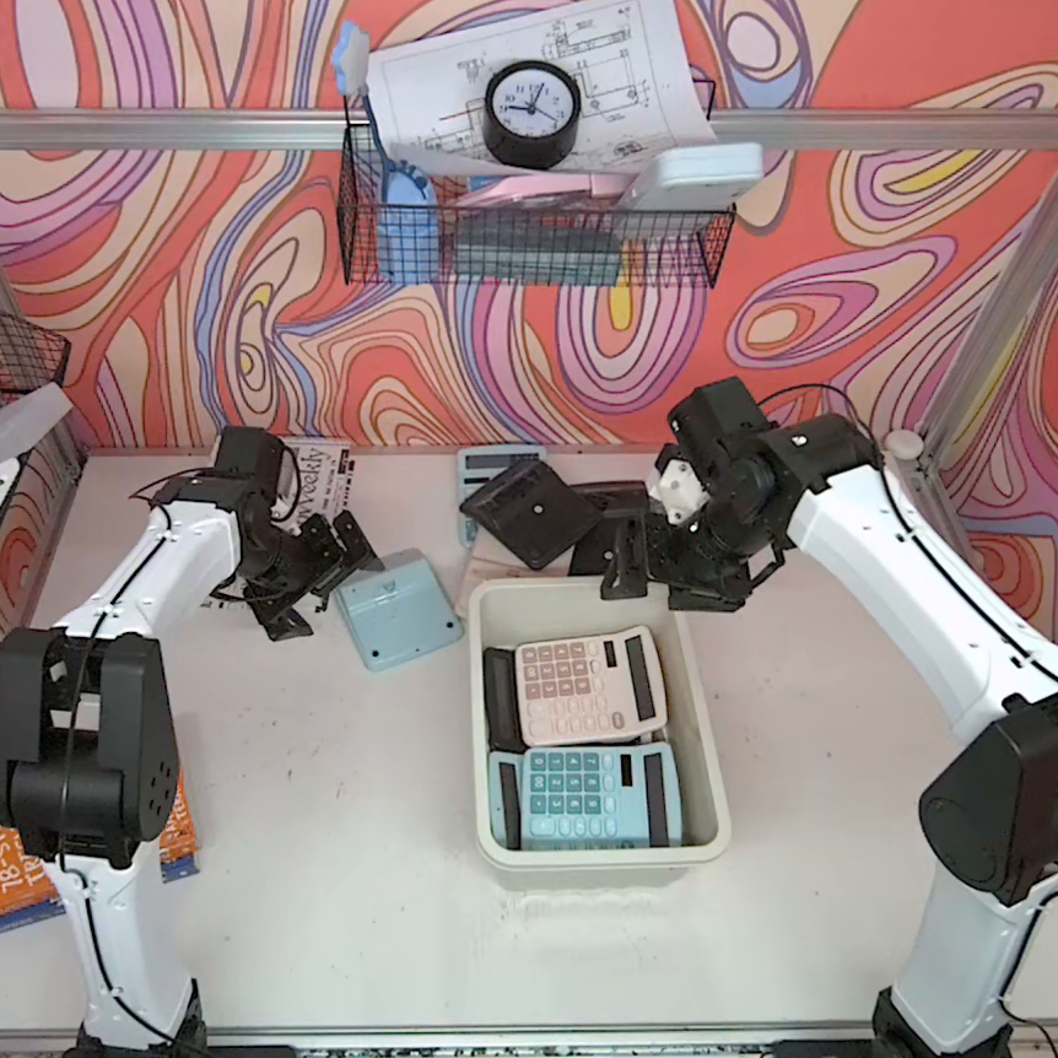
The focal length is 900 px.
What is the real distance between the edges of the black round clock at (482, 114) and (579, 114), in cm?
8.6
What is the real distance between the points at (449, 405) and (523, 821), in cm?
58.5
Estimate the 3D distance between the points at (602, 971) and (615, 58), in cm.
84.6
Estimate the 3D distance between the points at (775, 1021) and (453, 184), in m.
0.815
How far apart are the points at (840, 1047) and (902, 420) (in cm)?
82.1
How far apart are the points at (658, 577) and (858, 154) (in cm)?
56.5
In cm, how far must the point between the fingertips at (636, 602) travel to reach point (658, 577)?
11.0
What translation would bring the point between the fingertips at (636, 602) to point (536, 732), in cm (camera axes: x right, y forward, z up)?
-8.8, 5.8, -13.4
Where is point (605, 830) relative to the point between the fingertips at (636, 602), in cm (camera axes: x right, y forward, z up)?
-3.1, -1.4, -20.9
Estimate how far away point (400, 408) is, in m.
1.216
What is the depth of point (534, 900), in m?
0.855
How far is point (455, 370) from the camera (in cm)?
117.0
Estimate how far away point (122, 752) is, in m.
0.518
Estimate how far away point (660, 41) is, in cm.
84.0
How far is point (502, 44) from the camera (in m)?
0.845
